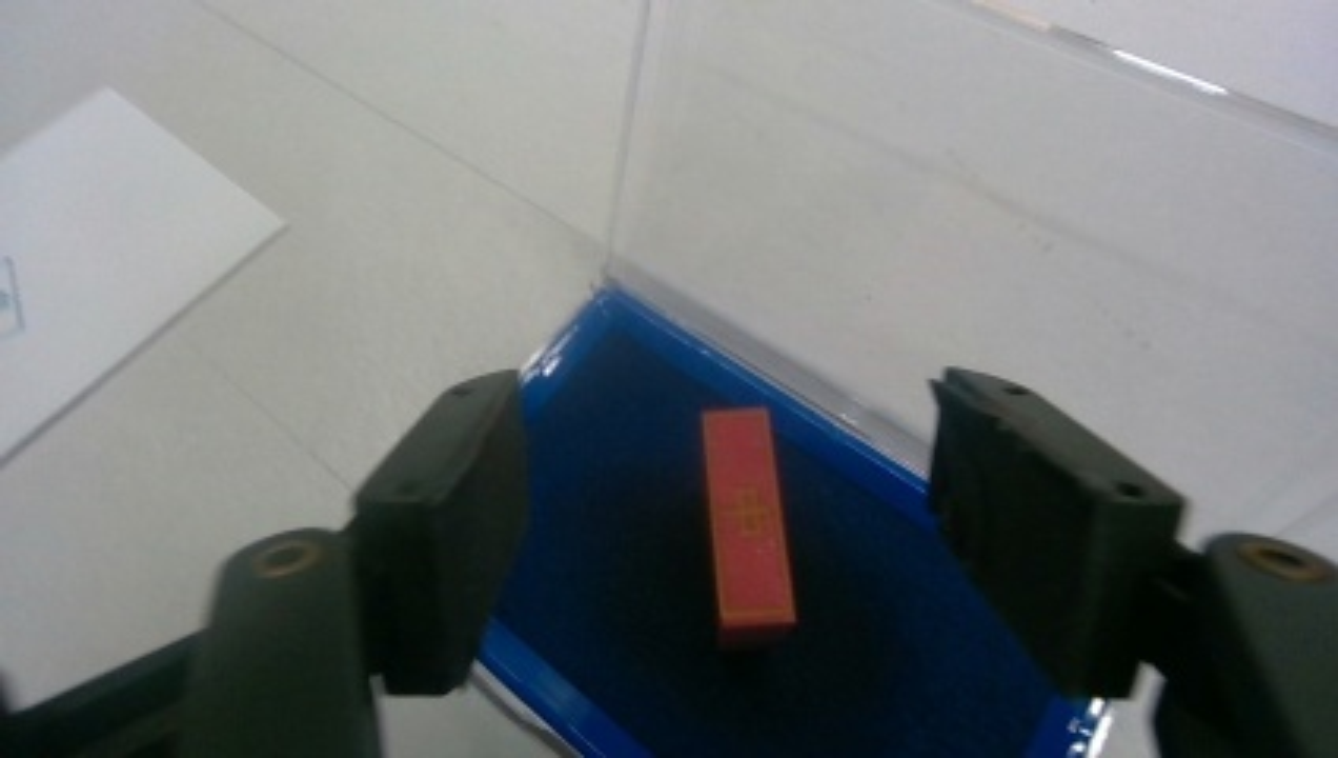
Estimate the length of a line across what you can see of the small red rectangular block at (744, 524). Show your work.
Real span ~ 1.2 cm
Edges: (708, 529), (783, 519)
Span in pixels = sqrt((783 - 708)**2 + (529 - 519)**2) = 76 px
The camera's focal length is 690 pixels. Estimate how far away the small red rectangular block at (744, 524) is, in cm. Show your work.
Depth = focal length * real span / span in pixels = 690 * 1.2 / 76 = 10.9 cm
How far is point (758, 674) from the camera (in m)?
0.13
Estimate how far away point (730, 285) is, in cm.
18.6
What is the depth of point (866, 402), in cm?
16.8
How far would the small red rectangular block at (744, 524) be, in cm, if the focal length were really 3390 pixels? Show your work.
Depth = focal length * real span / span in pixels = 3390 * 1.2 / 76 = 53.5 cm
